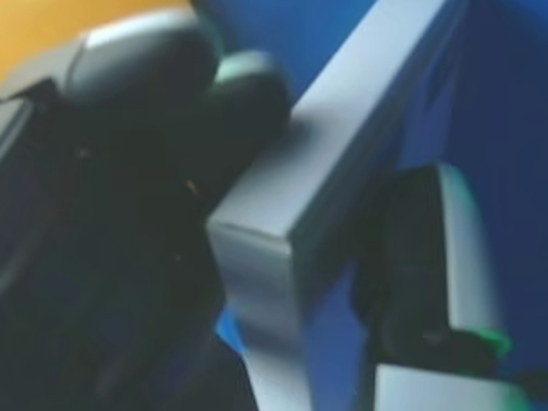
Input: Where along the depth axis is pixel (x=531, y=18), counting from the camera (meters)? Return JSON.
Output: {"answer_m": 0.146}
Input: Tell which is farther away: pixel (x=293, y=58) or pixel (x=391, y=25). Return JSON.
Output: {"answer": "pixel (x=293, y=58)"}
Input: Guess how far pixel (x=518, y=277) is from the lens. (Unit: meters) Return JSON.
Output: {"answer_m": 0.196}
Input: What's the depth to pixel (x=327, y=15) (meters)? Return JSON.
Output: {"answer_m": 0.185}
